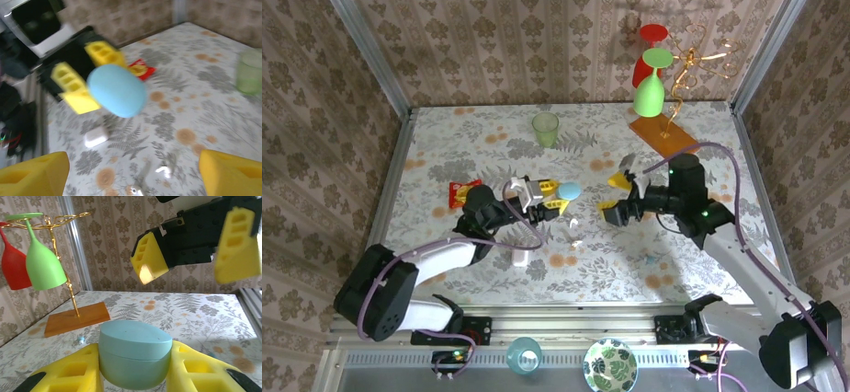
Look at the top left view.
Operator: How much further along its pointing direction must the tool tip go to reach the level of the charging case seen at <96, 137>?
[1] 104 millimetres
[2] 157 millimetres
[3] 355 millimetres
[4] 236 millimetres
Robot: [4] 236 millimetres
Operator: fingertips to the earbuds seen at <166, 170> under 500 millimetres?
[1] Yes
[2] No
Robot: [1] Yes
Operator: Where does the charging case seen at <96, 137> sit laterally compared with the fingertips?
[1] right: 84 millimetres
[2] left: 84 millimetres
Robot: [2] left: 84 millimetres
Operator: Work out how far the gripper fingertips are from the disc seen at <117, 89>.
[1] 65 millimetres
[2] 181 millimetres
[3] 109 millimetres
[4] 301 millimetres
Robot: [1] 65 millimetres
